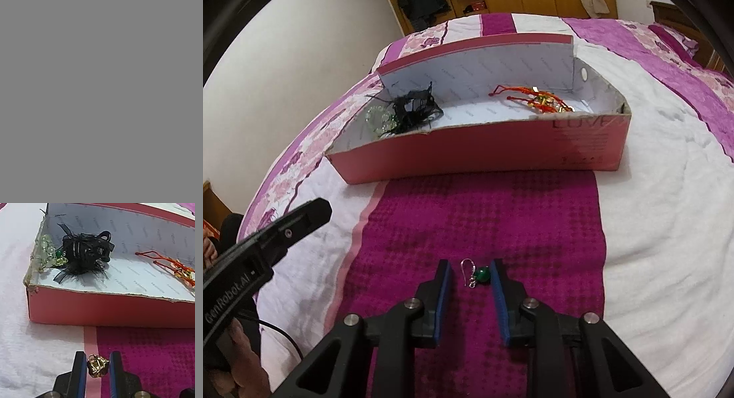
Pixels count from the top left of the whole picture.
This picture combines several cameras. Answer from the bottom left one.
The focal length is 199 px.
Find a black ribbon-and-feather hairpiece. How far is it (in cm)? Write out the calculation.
Location: (84, 252)
Opposite edges: (56, 252), (110, 257)
Size in pixels = sqrt((110 - 56)**2 + (257 - 252)**2) = 54 px
True size ~ 7.0 cm
Distance = focal length * true size / size in pixels = 199 * 7.0 / 54 = 25.8 cm
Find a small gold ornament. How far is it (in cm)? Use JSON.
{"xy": [98, 366], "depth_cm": 11.9}
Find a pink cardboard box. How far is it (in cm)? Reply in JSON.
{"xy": [132, 314], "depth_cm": 17.9}
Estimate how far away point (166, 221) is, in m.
0.27
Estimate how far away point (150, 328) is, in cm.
19.9
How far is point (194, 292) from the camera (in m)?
0.27
